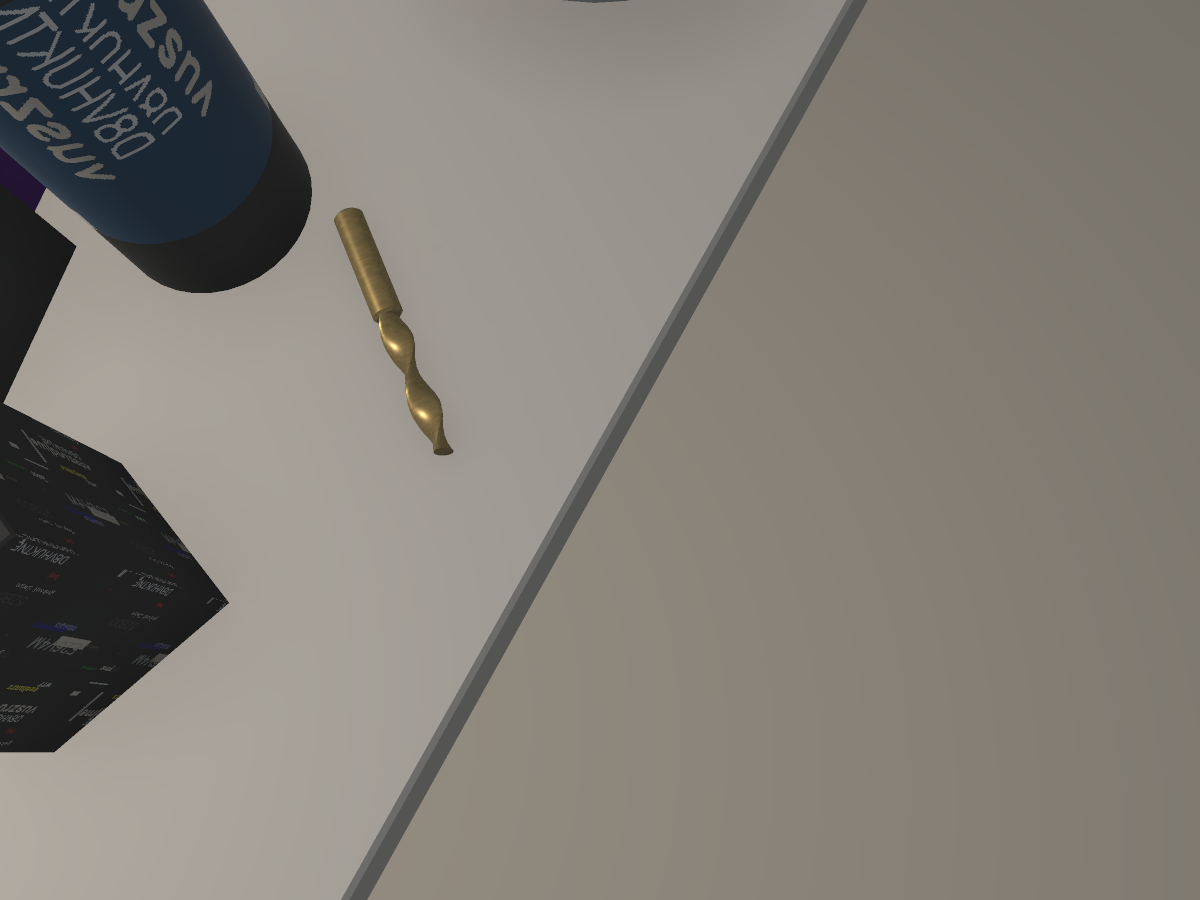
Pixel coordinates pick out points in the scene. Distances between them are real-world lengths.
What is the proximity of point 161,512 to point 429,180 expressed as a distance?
0.156 meters

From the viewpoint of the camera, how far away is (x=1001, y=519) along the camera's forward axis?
39.64 inches

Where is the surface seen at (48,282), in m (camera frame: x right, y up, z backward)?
(-0.206, 0.063, -0.392)

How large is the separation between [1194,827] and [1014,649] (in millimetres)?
207

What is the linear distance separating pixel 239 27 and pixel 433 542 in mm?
230

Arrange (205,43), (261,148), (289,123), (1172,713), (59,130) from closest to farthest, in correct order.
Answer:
(59,130)
(205,43)
(261,148)
(289,123)
(1172,713)

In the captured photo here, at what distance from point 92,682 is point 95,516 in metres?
0.061

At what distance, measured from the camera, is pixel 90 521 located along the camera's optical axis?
0.972ft

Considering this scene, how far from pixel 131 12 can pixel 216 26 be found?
2.03 inches

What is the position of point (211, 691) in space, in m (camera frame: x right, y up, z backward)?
(-0.130, -0.081, -0.350)

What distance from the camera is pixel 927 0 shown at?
1171mm

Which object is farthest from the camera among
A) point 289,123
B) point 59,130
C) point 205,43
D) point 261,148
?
point 289,123

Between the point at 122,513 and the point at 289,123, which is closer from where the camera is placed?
the point at 122,513

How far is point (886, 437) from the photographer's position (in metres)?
1.038

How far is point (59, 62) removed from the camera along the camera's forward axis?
268 mm

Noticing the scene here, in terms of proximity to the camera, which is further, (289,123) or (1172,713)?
(1172,713)

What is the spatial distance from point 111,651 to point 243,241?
5.73 inches

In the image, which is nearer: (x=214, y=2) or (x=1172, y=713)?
(x=214, y=2)

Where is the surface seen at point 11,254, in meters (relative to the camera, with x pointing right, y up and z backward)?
(-0.208, 0.069, -0.370)

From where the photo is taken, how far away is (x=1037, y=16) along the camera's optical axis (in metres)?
1.155

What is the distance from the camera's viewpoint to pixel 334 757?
34.1 cm

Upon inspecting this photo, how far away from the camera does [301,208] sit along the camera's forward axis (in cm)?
39.0

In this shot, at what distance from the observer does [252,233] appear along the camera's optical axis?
370 millimetres
